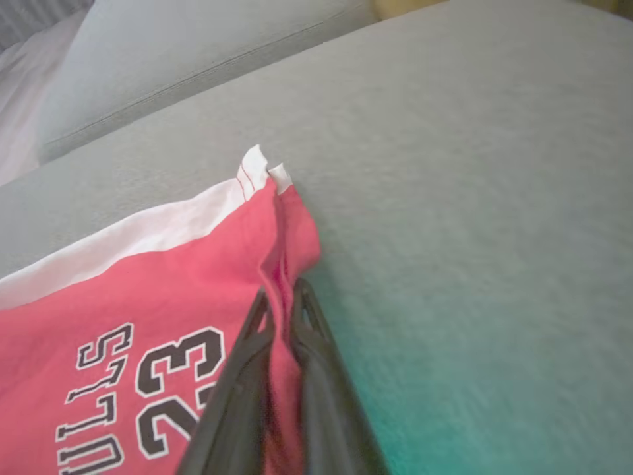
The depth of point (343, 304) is 14 centimetres.
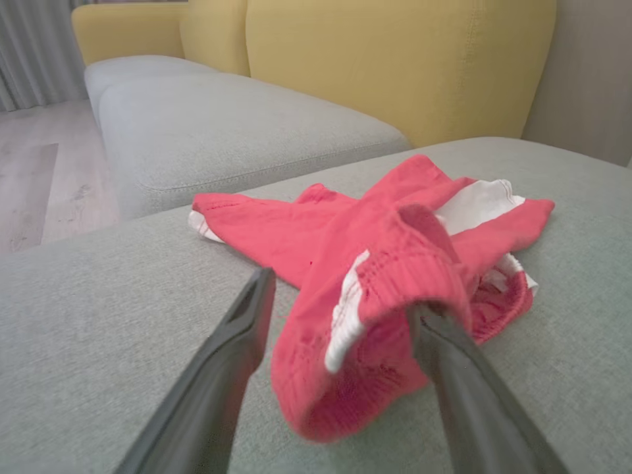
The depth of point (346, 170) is 40 centimetres.
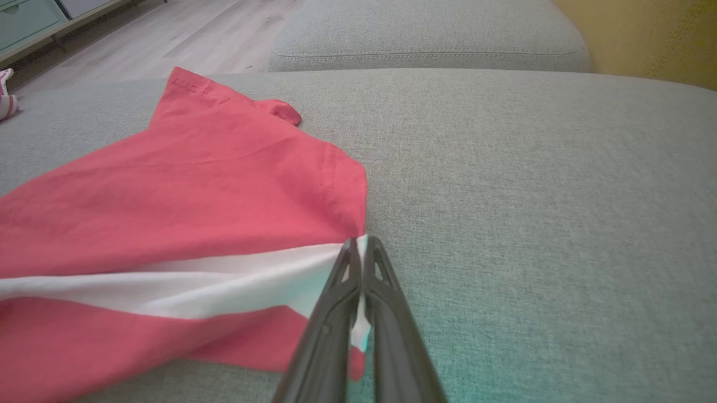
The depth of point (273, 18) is 165 centimetres.
